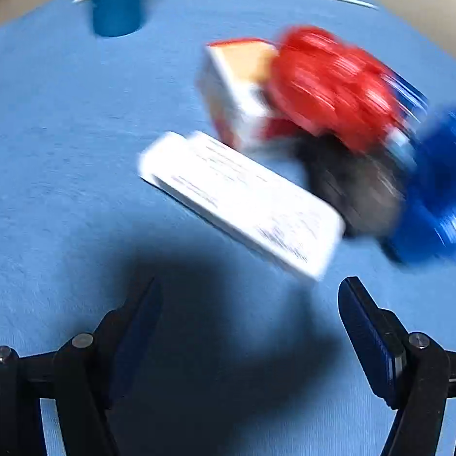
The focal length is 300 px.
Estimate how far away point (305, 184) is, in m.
0.200
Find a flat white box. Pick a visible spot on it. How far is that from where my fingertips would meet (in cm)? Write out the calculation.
Where the fingertips would meet: pixel (246, 280), depth ~ 13.1 cm
Flat white box: pixel (244, 201), depth ~ 16.2 cm
Forward = object depth - fingertip depth = 16.2 - 13.1 = 3.1 cm
Right of the fingertips ~ -0.1 cm
Down from the fingertips ~ -3.6 cm
Total distance = sqrt(forward**2 + right**2 + down**2) = sqrt(3.1**2 + (-0.1)**2 + (-3.6)**2) = 4.8 cm
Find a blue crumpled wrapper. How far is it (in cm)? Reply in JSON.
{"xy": [447, 181], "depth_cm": 14.0}
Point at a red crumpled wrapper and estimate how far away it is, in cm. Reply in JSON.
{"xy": [331, 89], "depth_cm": 13.6}
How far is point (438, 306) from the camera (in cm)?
16.7
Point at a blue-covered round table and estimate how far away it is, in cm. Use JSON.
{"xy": [6, 172], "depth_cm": 15.8}
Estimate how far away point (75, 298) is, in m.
0.131
